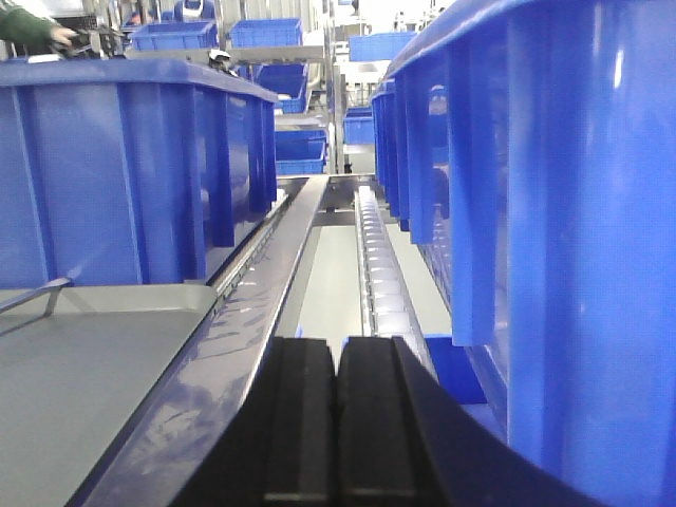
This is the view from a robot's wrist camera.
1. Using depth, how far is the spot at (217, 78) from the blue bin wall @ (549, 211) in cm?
32.3 cm
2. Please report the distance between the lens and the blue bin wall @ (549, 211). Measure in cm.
15.6 cm
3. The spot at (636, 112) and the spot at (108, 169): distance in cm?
32.4 cm
